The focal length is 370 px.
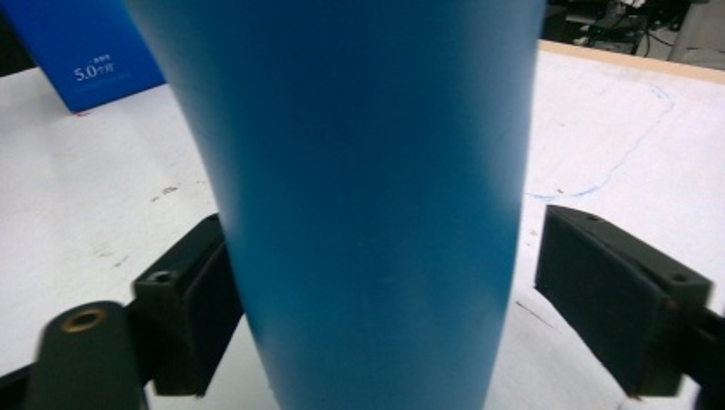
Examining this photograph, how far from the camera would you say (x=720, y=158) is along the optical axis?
206 mm

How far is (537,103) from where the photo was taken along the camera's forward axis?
275 millimetres

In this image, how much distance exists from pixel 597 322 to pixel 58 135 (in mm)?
394

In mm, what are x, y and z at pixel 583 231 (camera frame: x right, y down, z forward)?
(49, 6, 81)

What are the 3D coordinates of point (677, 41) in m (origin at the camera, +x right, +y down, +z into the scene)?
(0.867, -0.446, 1.013)

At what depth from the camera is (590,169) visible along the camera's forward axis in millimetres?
210

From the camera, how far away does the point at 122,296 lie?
0.173 meters

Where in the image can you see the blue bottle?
(368,195)

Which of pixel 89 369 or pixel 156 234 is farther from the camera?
pixel 156 234

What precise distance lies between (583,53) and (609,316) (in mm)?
343

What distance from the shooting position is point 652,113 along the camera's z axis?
248 millimetres

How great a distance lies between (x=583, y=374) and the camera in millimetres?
127

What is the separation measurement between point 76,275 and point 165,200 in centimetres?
6.1

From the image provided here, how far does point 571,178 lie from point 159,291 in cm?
21.0

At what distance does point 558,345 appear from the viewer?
0.445 ft

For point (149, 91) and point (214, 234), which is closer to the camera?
point (214, 234)

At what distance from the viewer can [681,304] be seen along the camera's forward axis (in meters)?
0.062
